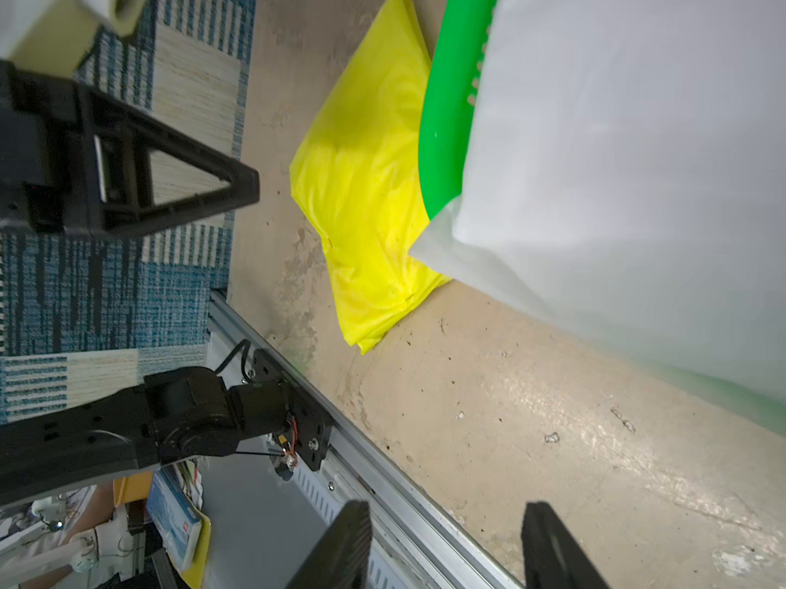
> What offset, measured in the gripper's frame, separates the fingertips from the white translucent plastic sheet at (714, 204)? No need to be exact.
70 mm right, 70 mm up, 37 mm forward
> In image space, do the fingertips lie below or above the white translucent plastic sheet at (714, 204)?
below
